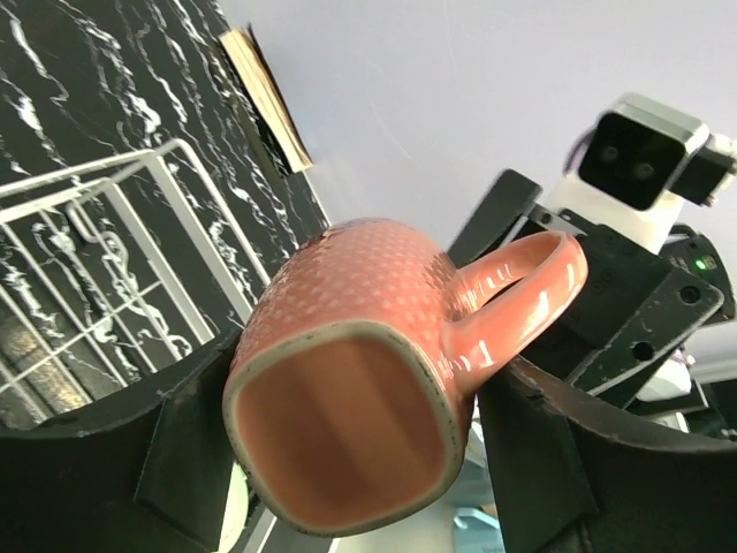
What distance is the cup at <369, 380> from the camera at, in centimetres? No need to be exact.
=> 10 cm
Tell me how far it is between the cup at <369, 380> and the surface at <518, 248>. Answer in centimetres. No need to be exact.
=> 8 cm
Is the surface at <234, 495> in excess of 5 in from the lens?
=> yes
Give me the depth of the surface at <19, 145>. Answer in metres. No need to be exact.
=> 0.34 m
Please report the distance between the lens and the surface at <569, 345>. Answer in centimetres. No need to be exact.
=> 20 cm
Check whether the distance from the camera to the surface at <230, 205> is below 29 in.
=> yes
